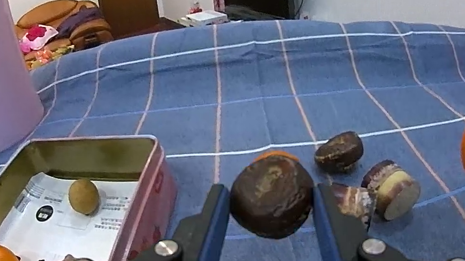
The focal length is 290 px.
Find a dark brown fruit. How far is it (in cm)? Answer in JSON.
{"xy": [272, 200], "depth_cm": 11.5}
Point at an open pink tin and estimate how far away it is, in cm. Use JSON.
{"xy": [155, 174], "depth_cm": 17.8}
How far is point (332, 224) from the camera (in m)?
0.088
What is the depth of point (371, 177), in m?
0.185
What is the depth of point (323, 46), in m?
0.375
